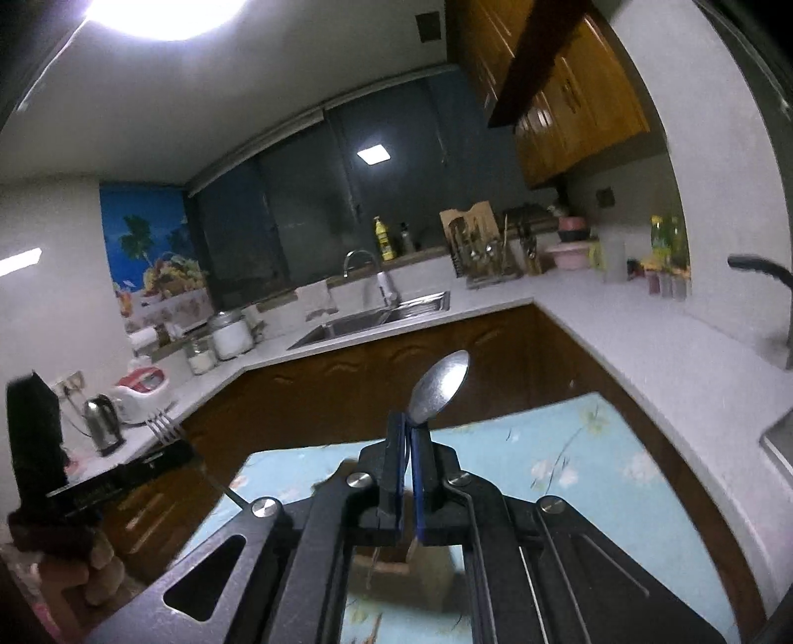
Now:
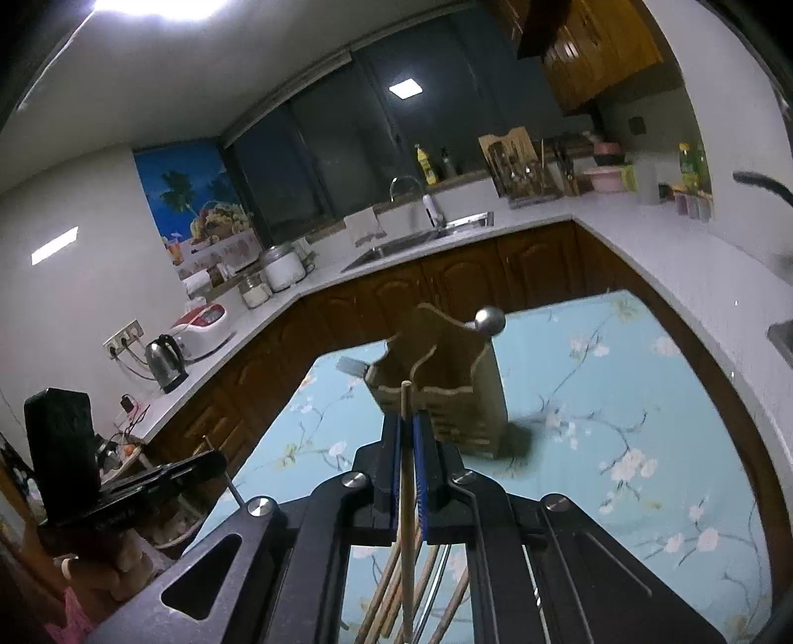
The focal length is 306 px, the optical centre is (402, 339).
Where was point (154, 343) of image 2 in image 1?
[92, 402]
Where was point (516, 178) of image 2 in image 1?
[476, 257]
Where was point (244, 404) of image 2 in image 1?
[181, 481]
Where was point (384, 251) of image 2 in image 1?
[334, 329]
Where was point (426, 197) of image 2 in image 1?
[381, 274]
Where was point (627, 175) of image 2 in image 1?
[595, 254]
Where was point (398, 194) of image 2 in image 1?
[352, 268]
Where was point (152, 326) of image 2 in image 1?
[95, 378]
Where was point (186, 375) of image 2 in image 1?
[123, 442]
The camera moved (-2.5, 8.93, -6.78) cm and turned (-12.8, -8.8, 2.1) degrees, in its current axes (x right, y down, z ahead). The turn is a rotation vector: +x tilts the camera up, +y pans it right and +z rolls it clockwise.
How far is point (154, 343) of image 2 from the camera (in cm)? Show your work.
Match in image 1: (92, 402)
Lens distortion: too large to triangulate
Depth ≈ 96.7 cm
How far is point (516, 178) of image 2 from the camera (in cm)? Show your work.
Match in image 1: (476, 257)
Lens distortion: too large to triangulate
Depth ≈ 130.9 cm
